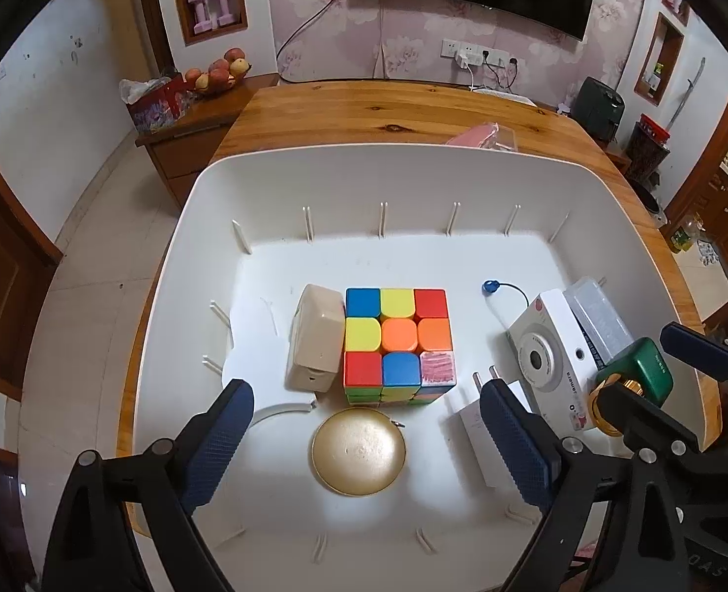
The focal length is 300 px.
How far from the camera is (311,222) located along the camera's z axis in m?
0.23

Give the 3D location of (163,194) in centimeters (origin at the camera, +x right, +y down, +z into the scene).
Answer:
(-107.4, -54.8, 129.2)

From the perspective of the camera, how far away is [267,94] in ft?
1.40

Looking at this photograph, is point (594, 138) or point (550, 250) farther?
point (594, 138)

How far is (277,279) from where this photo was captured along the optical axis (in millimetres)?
227

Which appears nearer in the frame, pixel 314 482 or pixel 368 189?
pixel 314 482

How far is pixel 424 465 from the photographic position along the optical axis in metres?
0.16

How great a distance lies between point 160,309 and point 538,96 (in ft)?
5.87

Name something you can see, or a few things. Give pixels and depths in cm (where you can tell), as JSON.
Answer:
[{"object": "white bin", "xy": [363, 177], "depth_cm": 20.2}, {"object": "colour cube", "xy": [399, 342], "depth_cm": 14.7}, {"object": "white plug adapter", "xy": [476, 426]}, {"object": "gold round disc", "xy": [359, 456], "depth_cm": 15.3}, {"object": "beige box", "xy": [314, 347], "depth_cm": 14.9}, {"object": "gold cap", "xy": [606, 414], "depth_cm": 10.7}]

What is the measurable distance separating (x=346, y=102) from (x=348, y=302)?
38.7cm

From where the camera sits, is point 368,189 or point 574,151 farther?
point 574,151

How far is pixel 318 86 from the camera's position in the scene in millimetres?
438

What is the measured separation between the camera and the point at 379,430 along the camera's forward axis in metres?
0.16

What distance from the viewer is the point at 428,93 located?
43.2 centimetres

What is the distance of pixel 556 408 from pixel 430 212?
6.81 inches

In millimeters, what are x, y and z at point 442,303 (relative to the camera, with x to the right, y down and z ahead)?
(42, 4, 158)

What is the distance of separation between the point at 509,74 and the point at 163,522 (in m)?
1.69

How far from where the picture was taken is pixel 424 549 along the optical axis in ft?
0.43
